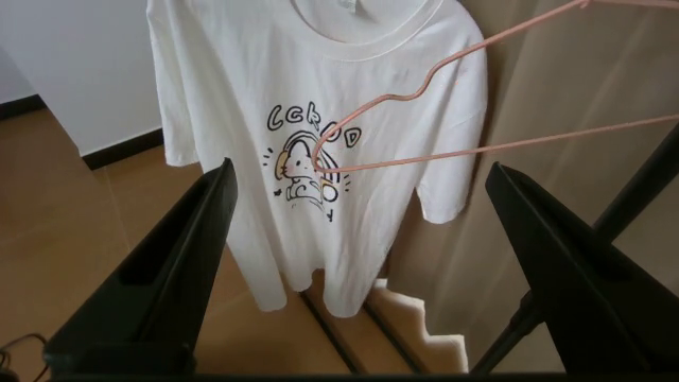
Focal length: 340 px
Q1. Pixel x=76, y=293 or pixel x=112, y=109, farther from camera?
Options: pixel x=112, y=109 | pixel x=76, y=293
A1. pixel x=112, y=109

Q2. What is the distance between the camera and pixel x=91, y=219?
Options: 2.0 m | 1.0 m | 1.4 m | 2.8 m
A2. 1.4 m

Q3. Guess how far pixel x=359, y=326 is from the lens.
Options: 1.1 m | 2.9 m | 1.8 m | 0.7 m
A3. 1.1 m

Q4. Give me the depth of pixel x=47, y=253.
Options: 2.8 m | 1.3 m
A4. 1.3 m

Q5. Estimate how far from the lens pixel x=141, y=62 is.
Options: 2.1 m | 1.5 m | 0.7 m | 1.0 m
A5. 1.5 m

